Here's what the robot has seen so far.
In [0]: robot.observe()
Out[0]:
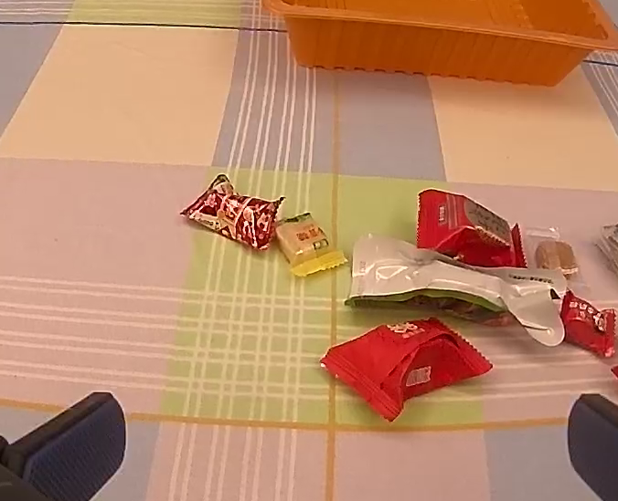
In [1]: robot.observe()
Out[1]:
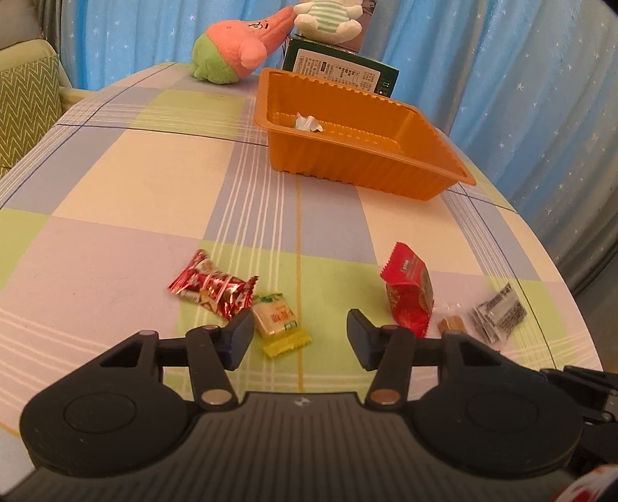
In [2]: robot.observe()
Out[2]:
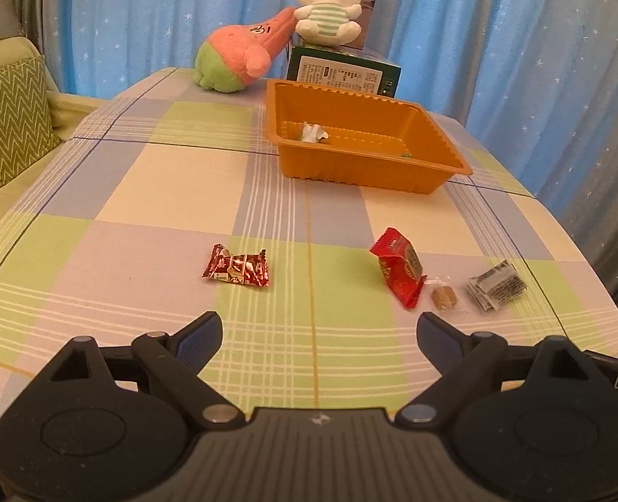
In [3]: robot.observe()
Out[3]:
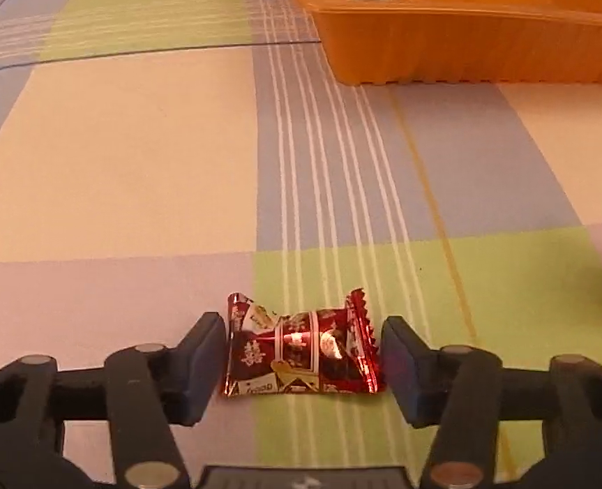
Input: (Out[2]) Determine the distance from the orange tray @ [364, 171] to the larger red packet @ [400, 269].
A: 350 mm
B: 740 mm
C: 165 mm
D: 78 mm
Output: C: 165 mm
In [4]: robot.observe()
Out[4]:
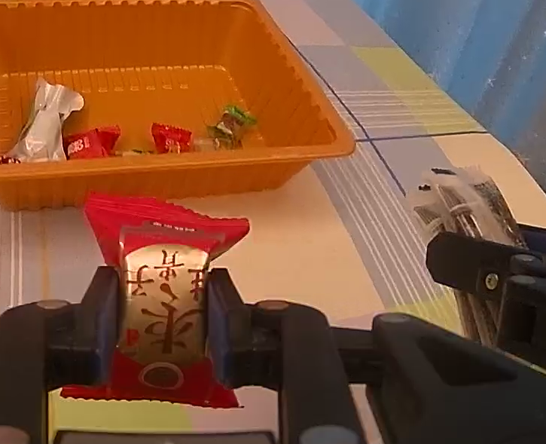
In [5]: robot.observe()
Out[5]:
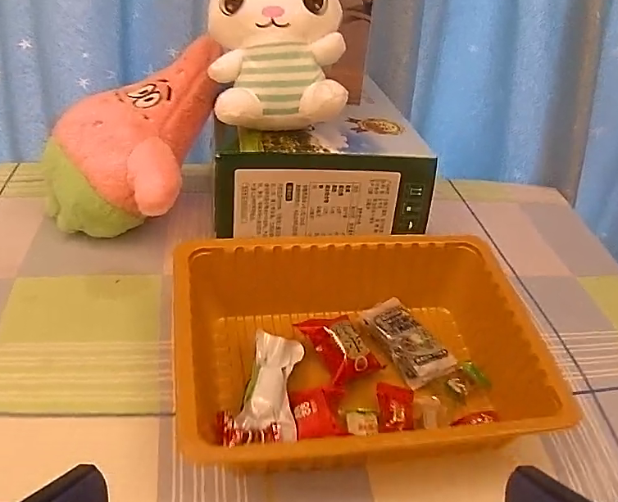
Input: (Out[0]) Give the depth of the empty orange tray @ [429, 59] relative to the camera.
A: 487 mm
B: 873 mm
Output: A: 487 mm
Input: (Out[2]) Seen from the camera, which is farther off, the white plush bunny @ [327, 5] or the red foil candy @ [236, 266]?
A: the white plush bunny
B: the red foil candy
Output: A: the white plush bunny
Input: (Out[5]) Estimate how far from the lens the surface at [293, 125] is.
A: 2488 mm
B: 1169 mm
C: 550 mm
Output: C: 550 mm
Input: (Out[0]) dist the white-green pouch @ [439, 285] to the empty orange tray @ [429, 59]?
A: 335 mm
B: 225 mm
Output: B: 225 mm
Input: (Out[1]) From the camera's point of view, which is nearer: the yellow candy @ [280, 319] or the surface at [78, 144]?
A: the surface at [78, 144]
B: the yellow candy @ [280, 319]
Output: B: the yellow candy @ [280, 319]
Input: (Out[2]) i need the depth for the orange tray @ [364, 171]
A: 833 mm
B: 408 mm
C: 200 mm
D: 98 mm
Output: B: 408 mm
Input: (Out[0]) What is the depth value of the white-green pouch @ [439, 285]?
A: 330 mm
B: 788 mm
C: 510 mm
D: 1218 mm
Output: A: 330 mm
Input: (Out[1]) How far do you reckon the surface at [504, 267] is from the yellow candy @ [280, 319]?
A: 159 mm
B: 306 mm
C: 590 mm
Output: B: 306 mm
